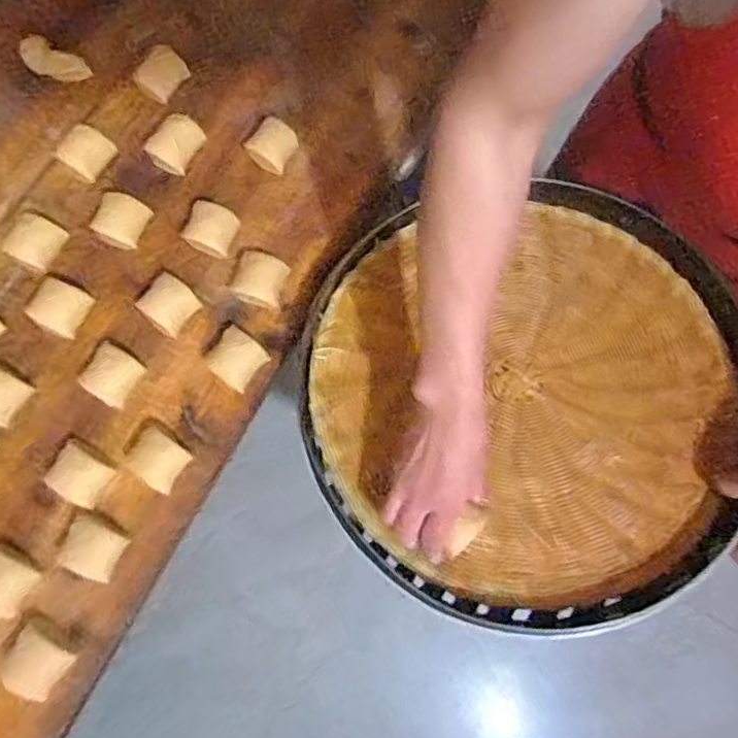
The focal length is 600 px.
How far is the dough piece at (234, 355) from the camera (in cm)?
66.4
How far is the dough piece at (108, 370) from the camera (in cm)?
66.1
